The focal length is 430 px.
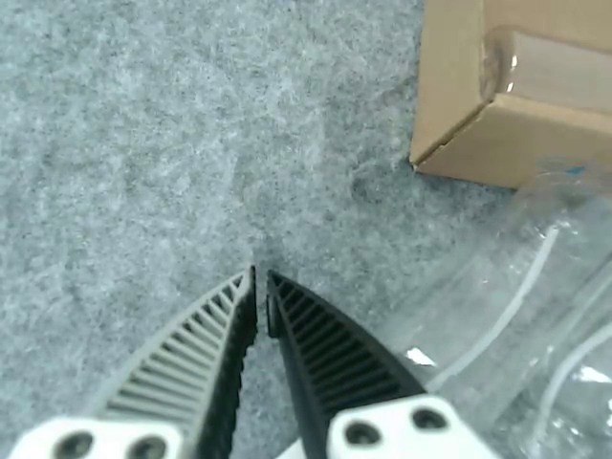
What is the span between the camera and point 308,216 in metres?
0.178

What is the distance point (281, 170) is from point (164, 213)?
50mm

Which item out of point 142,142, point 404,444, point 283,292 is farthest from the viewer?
point 142,142

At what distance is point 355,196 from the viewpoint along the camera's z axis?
0.597ft

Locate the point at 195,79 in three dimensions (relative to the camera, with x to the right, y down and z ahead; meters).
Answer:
(-0.047, -0.066, 0.185)

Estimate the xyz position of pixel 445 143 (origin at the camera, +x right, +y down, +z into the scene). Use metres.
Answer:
(0.053, -0.034, 0.163)

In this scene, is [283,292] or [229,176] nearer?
[283,292]

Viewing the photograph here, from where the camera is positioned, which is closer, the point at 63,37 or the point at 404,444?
the point at 404,444

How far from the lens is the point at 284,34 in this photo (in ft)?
0.641

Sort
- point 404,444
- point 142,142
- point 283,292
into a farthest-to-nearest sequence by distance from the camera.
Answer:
point 142,142
point 283,292
point 404,444

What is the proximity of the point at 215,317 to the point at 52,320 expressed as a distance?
3.44 inches

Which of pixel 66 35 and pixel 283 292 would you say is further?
pixel 66 35

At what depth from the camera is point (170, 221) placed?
0.172 meters

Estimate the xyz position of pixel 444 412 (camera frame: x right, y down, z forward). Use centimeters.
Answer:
(2.5, 3.2, 7.8)

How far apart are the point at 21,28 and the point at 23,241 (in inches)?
3.67

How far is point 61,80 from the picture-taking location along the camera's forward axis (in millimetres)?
180

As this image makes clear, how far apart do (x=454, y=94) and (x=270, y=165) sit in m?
0.076

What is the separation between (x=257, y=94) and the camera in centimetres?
18.7

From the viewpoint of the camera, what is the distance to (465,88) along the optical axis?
150 millimetres

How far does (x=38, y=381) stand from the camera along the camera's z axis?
6.16 inches

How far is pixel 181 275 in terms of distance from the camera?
0.550ft

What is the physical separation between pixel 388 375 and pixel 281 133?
0.122 metres

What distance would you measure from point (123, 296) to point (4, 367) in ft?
0.159
